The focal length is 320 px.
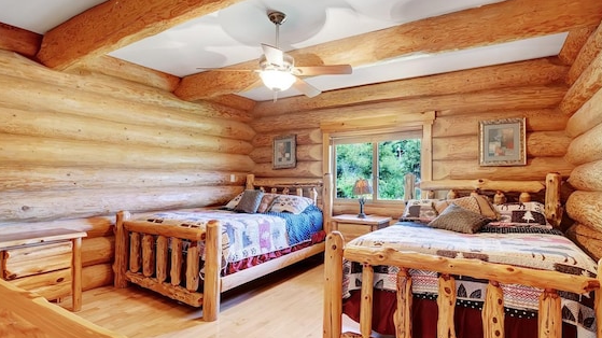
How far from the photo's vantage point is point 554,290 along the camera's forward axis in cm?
160

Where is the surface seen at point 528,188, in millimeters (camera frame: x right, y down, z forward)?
(2507, 220, 3403)

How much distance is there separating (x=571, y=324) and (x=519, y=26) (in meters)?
2.10

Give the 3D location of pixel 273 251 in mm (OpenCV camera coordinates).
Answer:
(-315, 951, 3696)

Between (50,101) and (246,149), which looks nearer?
(50,101)

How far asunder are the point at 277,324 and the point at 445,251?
5.25 feet

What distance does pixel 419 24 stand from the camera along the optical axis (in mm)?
2795

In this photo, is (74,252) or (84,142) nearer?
(74,252)

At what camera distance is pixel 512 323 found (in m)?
1.79

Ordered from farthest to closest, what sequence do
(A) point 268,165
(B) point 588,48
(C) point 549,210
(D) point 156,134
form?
(A) point 268,165
(D) point 156,134
(C) point 549,210
(B) point 588,48

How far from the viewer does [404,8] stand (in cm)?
260

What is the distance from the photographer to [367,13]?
2695 mm

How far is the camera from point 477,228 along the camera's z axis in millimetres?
2803

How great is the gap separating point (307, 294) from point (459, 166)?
2460mm

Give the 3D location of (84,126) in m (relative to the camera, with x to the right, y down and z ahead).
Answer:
(-2.39, -0.47, 3.69)

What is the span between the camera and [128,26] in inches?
101

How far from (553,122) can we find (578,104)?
521mm

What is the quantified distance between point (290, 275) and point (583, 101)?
146 inches

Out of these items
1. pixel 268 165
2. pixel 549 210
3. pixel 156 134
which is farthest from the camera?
pixel 268 165

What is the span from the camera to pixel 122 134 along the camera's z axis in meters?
4.01

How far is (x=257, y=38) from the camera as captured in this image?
320 cm

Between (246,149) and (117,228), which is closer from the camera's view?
(117,228)

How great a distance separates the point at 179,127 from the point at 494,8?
397 cm
